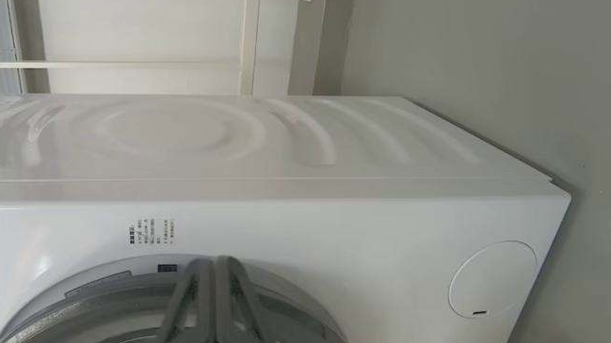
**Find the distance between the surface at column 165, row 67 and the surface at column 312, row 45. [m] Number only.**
0.369

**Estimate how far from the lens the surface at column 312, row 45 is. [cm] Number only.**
116.5

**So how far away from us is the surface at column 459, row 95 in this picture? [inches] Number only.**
30.0

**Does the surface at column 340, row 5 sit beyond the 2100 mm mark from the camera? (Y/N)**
N

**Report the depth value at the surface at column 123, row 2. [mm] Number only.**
1071

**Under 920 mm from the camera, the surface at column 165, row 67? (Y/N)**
N

